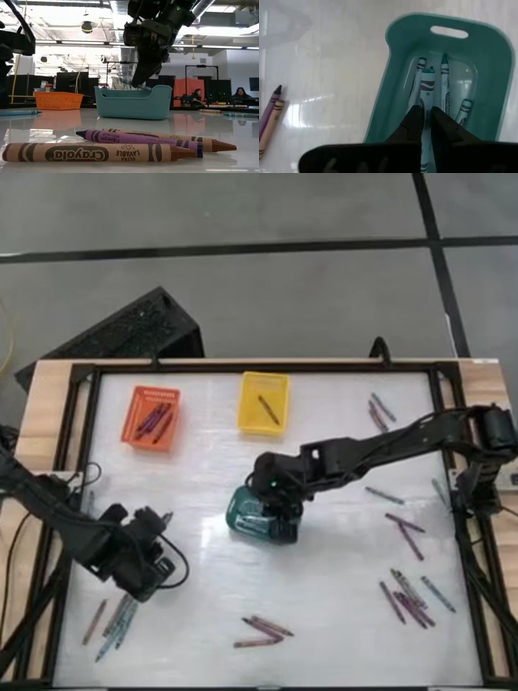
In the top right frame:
The teal basket at 495,72 closer than 3 centimetres to the fingertips? Answer yes or no. no
